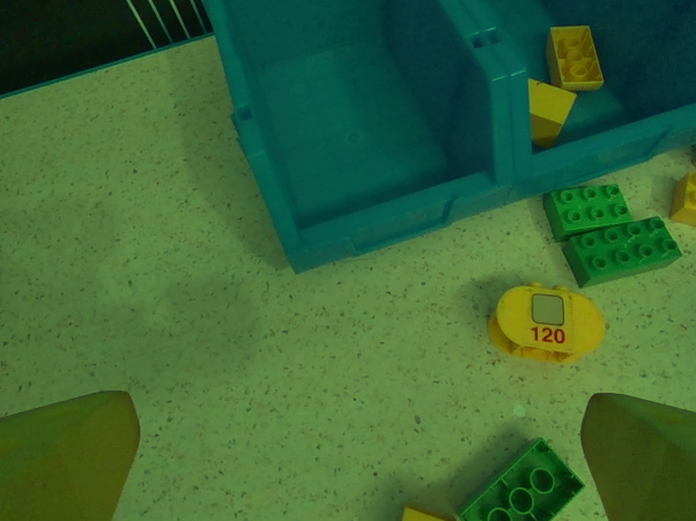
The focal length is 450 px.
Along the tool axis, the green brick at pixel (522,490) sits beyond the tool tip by 9 centimetres.
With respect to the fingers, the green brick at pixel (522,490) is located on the right.
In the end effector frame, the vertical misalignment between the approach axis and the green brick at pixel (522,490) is 16 centimetres down.
